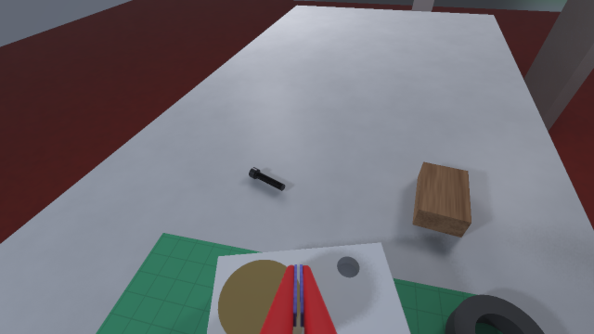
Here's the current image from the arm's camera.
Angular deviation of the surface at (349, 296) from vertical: 90°
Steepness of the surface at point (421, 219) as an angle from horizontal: 90°
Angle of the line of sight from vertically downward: 46°
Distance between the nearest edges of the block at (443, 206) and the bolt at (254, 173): 13.3cm
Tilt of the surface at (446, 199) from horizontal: 0°
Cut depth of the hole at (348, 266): 1.0cm
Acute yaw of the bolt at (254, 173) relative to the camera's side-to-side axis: 35°
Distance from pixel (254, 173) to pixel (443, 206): 19.2cm
